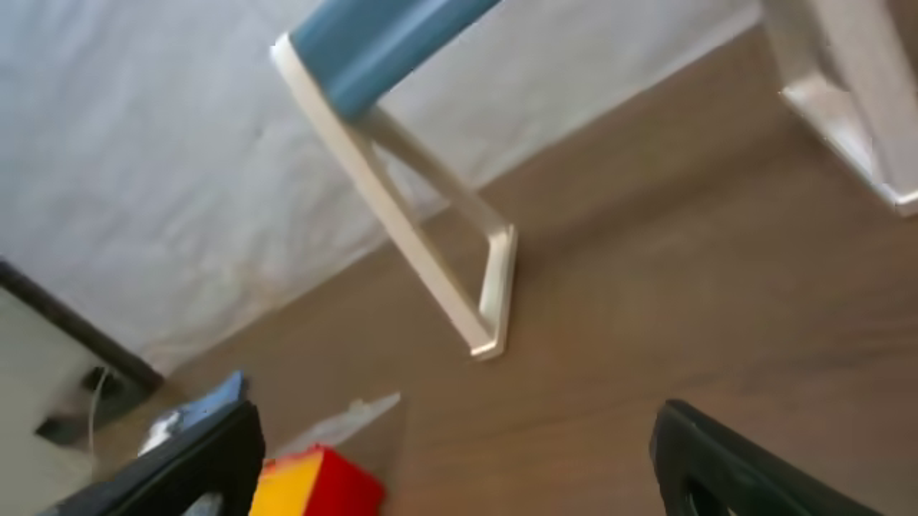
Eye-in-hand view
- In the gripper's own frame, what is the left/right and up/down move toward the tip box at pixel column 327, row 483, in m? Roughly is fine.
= 0.09 left, then 0.22 down
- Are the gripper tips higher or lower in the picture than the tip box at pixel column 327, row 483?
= Higher.
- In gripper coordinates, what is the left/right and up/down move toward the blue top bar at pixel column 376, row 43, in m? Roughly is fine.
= 0.06 left, then 0.05 up
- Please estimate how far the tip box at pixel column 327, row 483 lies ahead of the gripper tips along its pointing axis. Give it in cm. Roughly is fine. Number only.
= 14
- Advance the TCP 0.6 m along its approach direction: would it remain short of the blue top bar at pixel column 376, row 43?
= No.
